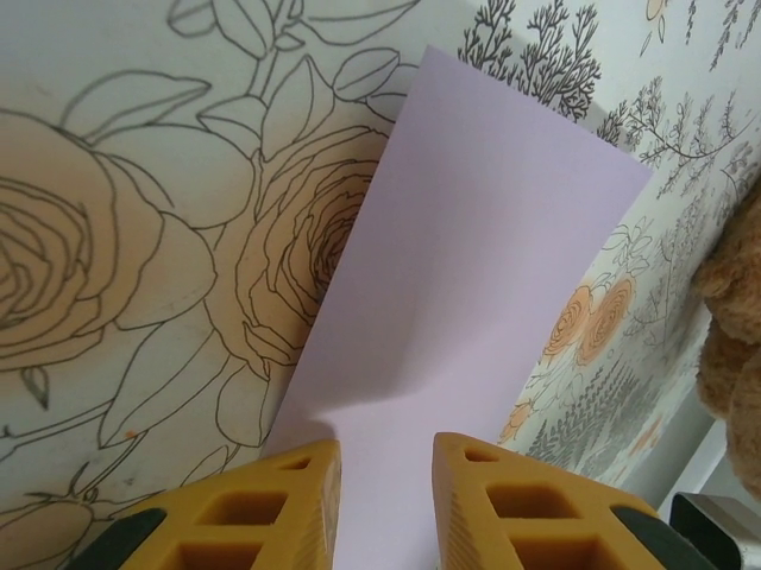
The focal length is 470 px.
If I tell the robot to shift its gripper rightward in the camera frame, will that help it reach the teddy bear?
yes
If the gripper moved sideways into the teddy bear, which side of the gripper, left or right, would trail behind the contact, as the camera sees it?
left
